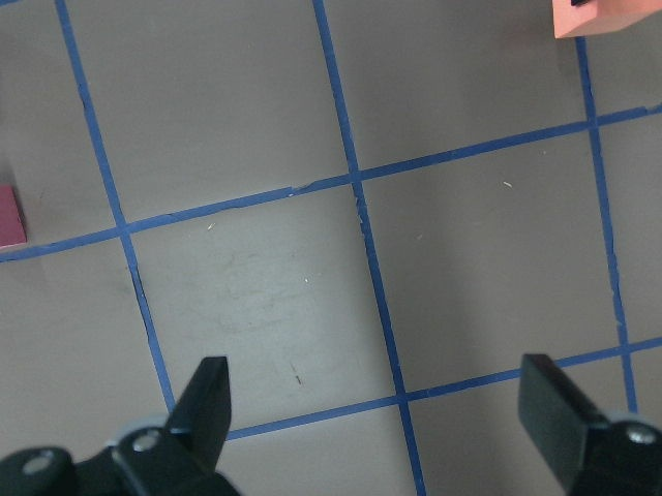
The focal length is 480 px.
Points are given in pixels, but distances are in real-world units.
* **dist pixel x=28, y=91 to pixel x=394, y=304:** 42 centimeters
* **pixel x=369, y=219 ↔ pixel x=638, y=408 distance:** 36 centimeters
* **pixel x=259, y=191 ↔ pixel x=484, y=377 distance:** 31 centimeters
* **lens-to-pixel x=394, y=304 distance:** 50 centimeters
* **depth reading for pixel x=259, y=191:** 48 centimeters
